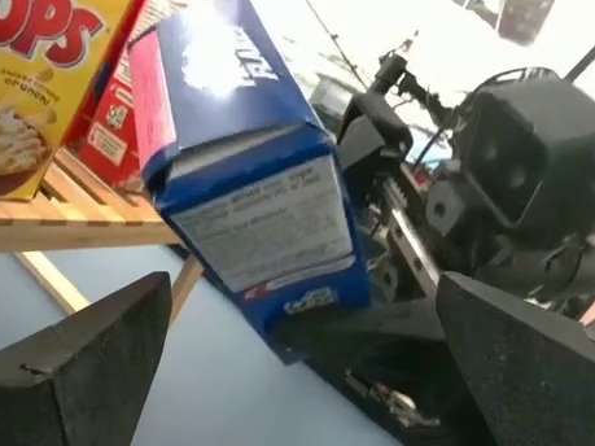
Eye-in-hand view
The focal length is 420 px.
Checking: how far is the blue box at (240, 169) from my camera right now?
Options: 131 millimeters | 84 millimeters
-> 84 millimeters
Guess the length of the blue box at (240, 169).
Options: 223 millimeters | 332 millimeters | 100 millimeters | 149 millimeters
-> 100 millimeters
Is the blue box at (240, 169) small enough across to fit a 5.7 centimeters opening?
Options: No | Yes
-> Yes
